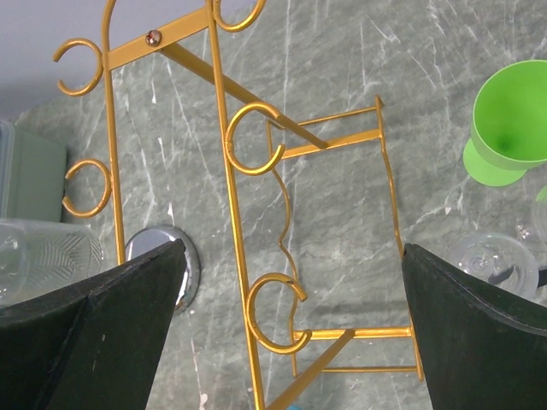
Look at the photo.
The grey marbled table at (348,60) lies at roughly 51.1cm from the camera.
Comparing the green cup at (535,112) and the surface at (0,365), the smaller distance from the camera belongs to the surface at (0,365).
Seen from the camera, the surface at (195,297) lies at a depth of 58.1cm.
distance from the grey marbled table at (348,60) to the green cup at (535,112) is roughly 26.4cm
Between the surface at (199,80) and the surface at (229,160), the more distant from the lens is the surface at (199,80).
The camera sees the surface at (414,50) at a depth of 47.4cm.
